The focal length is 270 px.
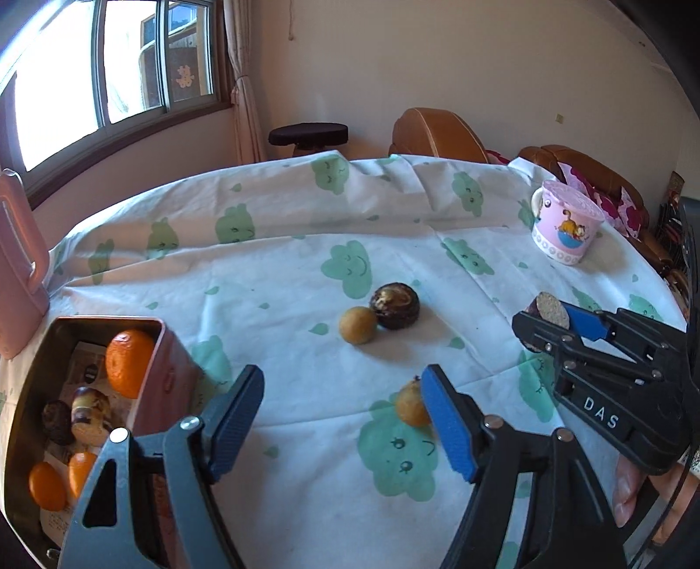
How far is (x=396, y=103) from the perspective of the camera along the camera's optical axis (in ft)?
5.814

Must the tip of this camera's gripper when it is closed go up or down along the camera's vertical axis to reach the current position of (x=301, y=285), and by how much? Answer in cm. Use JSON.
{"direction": "up", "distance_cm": 4.7}

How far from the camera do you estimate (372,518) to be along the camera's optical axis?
10.1 centimetres

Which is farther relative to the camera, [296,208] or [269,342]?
[296,208]

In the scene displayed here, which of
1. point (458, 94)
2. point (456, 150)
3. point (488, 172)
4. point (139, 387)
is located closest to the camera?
point (139, 387)

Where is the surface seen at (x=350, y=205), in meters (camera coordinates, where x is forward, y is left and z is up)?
(0.276, -0.009, 0.101)

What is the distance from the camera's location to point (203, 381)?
0.156 m

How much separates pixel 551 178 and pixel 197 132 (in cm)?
187.7

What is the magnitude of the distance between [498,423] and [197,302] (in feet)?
0.737

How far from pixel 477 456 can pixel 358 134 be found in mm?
2445

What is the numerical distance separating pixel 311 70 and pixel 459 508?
2.541m

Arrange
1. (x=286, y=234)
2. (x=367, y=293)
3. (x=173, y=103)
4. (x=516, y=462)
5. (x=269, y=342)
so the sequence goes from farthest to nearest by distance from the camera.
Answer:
(x=173, y=103) → (x=286, y=234) → (x=367, y=293) → (x=269, y=342) → (x=516, y=462)

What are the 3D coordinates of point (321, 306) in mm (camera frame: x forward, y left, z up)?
(206, 16, -5)

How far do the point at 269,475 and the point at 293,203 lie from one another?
249mm

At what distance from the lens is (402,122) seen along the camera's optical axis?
1399mm

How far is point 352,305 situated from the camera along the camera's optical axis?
8.17 inches

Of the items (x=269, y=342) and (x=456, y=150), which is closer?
(x=269, y=342)

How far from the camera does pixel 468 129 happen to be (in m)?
1.009

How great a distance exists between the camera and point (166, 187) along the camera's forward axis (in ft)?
0.852

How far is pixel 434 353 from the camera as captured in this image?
0.175 m

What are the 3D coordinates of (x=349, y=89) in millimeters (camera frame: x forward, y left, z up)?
(1723, -56, 1748)

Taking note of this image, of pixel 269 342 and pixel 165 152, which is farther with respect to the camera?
pixel 165 152

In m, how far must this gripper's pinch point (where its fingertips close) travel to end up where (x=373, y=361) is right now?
0.047

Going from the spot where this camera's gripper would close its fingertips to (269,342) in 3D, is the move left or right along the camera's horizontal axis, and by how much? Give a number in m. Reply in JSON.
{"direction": "left", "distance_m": 0.051}

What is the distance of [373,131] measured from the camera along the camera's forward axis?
197.4 cm

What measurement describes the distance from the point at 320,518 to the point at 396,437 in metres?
0.062

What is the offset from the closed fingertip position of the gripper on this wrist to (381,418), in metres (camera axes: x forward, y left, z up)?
(0.013, -0.023, -0.034)
